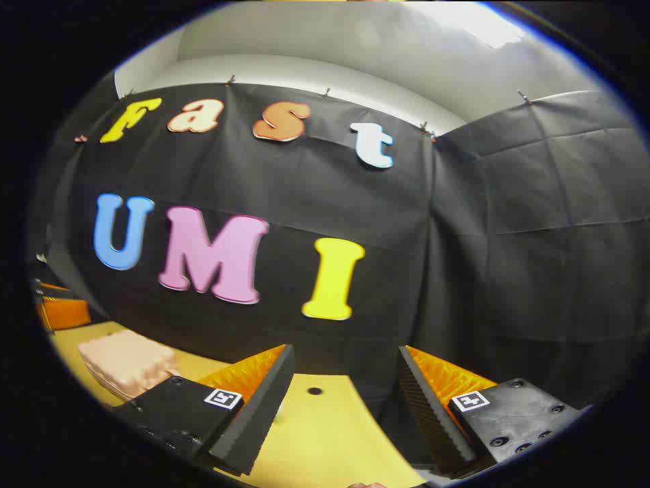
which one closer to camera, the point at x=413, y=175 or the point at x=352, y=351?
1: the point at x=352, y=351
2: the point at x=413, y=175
1
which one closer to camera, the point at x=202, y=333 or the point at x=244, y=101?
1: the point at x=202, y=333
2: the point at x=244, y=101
1
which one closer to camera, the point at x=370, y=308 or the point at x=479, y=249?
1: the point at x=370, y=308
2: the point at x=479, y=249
2
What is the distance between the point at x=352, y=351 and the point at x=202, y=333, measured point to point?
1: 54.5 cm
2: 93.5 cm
1
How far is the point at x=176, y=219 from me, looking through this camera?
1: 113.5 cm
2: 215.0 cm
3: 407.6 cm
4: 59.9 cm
4
